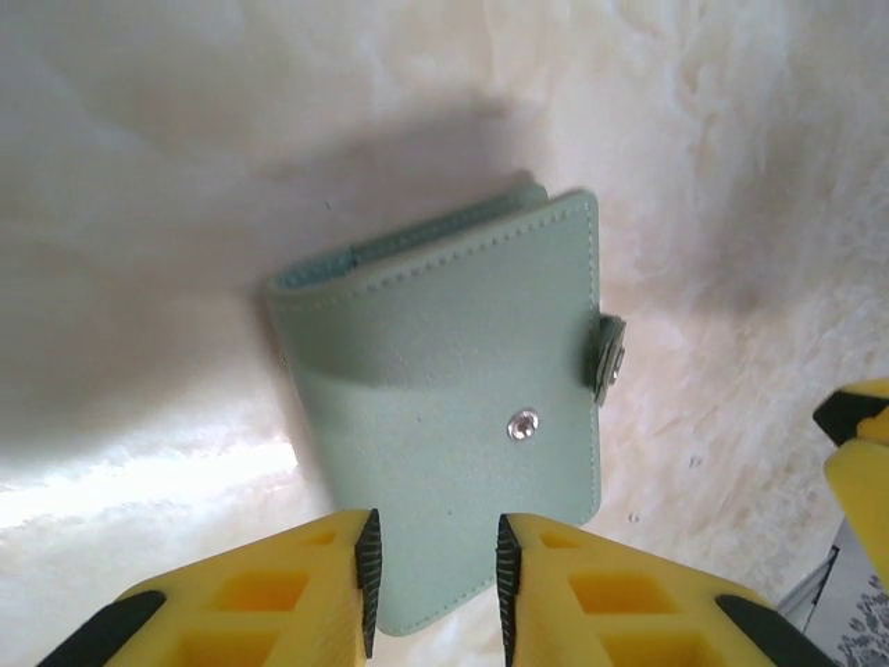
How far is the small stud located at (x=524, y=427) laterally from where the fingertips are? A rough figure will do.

Best guess: 2 centimetres to the right.

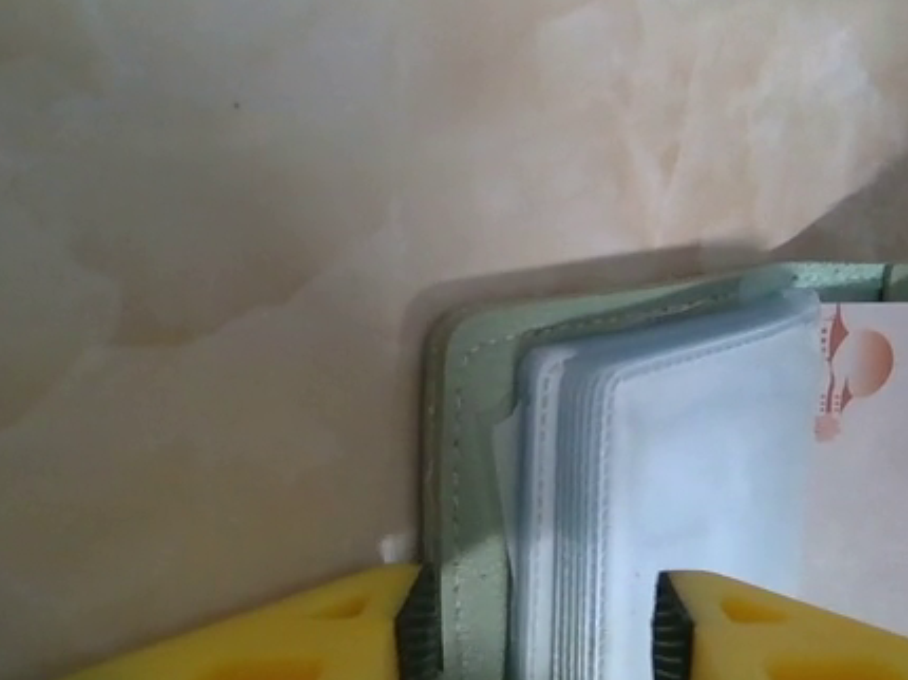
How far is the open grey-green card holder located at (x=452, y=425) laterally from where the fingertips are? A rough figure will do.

Best guess: 1 centimetre to the left.

